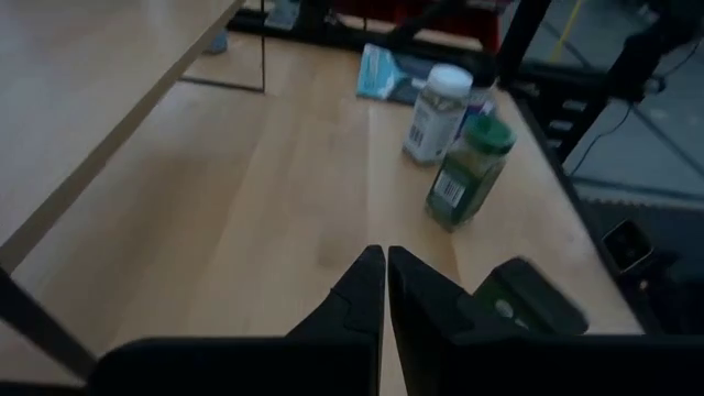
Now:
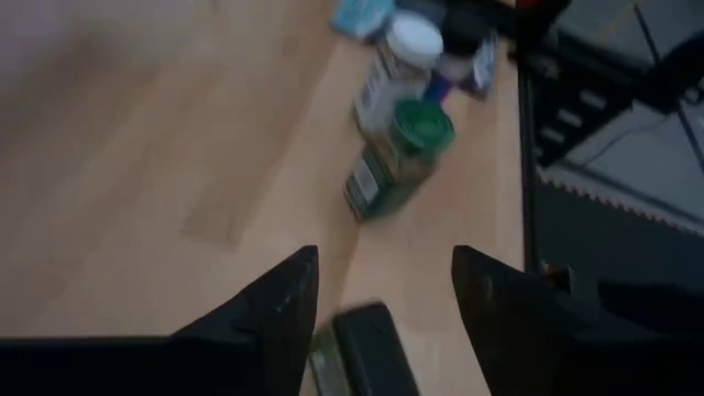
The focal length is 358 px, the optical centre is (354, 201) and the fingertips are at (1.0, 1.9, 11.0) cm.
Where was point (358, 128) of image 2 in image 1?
[414, 163]
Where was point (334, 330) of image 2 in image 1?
[498, 281]
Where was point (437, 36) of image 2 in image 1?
[467, 73]
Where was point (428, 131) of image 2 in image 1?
[497, 132]
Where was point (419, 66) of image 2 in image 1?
[459, 98]
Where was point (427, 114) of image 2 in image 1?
[493, 122]
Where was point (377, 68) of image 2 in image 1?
[423, 109]
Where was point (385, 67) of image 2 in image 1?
[431, 106]
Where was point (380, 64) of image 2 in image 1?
[425, 105]
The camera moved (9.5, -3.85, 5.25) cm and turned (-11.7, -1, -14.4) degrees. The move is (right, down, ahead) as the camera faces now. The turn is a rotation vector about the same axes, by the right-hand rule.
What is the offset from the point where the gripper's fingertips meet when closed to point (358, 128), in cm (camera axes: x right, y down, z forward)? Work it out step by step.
Same point in image 1: (414, 163)
Lens distortion: small
With the camera's turn undone = (414, 163) rotated by (11.7, 1, 14.4) degrees = (440, 105)
Disparity in x = 440 - 358 = 82 px
Pixels from centre = 440 - 354 = 86 px
Depth = (focal length · move right - pixels from centre · move ahead) / disparity = (358 · 9.5 - 86 · 5.25) / 82 = (3401 - 451.5) / 82 = 2949.5 / 82 = 36.0 cm
Right of the camera = (x - centre x) · depth / focal length = (358 - 354) · 36.0 / 358 = 0.4 cm
Down from the camera = (y - centre y) · depth / focal length = (128 - 201) · 36.0 / 358 = -7.3 cm
From the fingertips = (right, down, depth) - fingertips = (0.4, -7.3, 36.0) - (1.0, 1.9, 11.0) = (-0.6, -9.2, 25.0) cm
Between the fingers? no
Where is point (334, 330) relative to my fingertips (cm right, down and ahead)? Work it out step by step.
Same point in image 1: (498, 281)
Lens distortion: small
With the camera's turn undone = (498, 281) rotated by (11.7, 1, 14.4) degrees = (485, 241)
Disparity in x = 485 - 334 = 151 px
Pixels from centre = 485 - 354 = 131 px
Depth = (focal length · move right - pixels from centre · move ahead) / disparity = (358 · 9.5 - 131 · 5.25) / 151 = (3401 - 687.75) / 151 = 2713.25 / 151 = 18.0 cm
Right of the camera = (x - centre x) · depth / focal length = (334 - 354) · 18.0 / 358 = -1.0 cm
Down from the camera = (y - centre y) · depth / focal length = (330 - 201) · 18.0 / 358 = 6.5 cm
From the fingertips = (right, down, depth) - fingertips = (-1.0, 6.5, 18.0) - (1.0, 1.9, 11.0) = (-2.0, 4.6, 7.0) cm
Between the fingers? no
